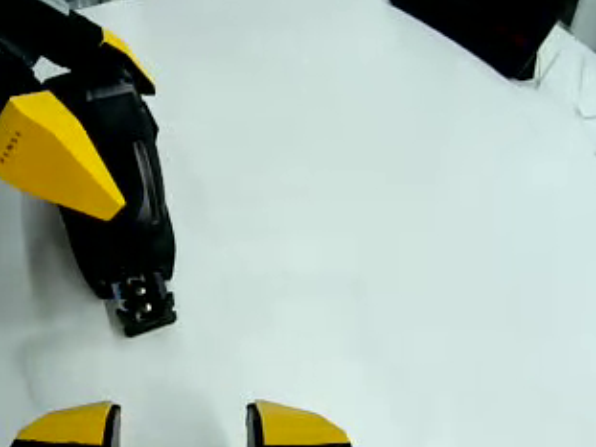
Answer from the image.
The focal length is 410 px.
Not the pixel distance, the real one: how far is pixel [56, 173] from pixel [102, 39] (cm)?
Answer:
I get 10.5 centimeters.
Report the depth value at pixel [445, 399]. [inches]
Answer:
The camera is 6.8 inches from pixel [445, 399].
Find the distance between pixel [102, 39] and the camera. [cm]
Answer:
Around 17.6 centimeters.
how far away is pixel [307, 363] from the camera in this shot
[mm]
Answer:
Somewhere near 173 millimeters.
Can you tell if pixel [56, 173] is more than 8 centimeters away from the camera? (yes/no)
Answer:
Yes
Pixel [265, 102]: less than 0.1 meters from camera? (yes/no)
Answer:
No
